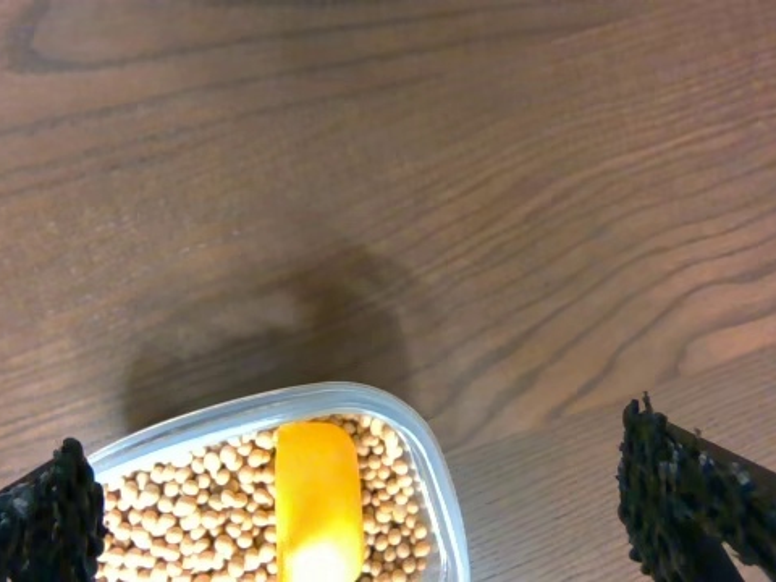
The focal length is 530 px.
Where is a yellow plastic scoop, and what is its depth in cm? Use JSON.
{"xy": [317, 459], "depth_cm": 19.6}
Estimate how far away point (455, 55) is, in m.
0.278
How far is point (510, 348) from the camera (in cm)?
28.5
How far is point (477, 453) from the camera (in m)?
0.286
